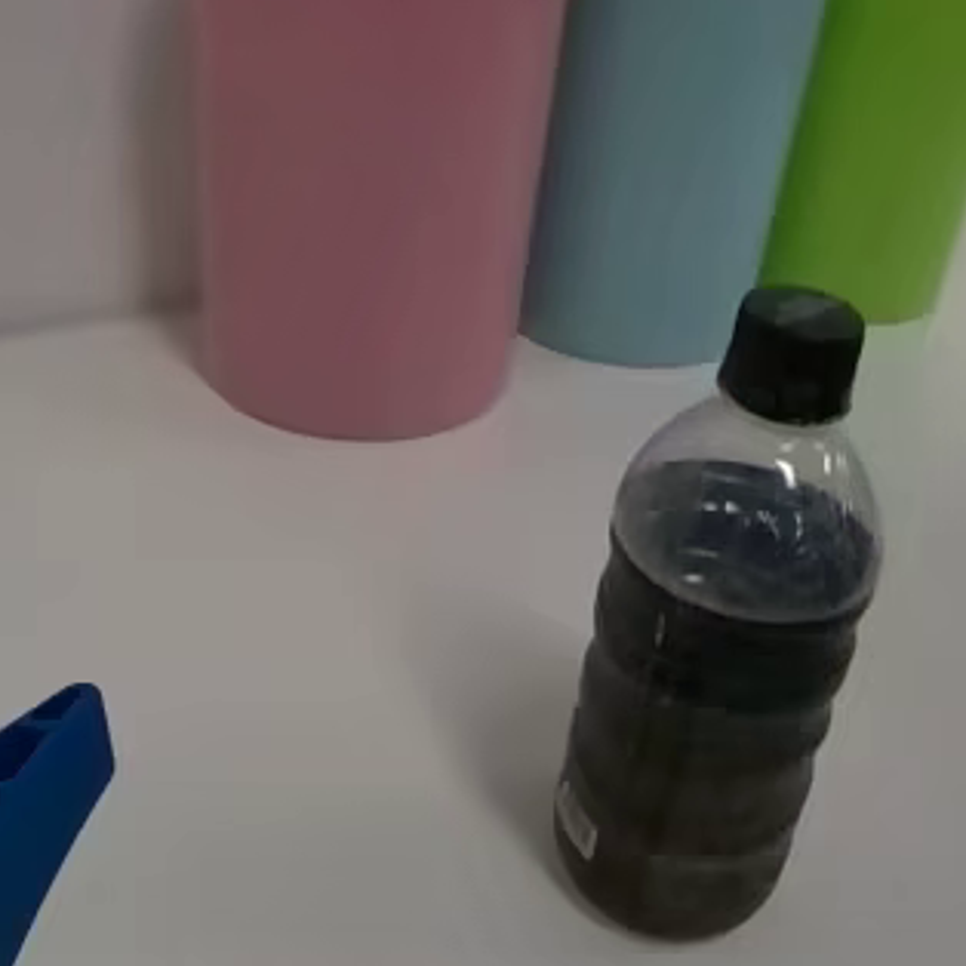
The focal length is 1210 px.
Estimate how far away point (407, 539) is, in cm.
48.9
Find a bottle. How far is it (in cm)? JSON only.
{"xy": [721, 622], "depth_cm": 28.5}
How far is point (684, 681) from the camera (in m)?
0.295
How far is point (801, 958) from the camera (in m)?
0.338
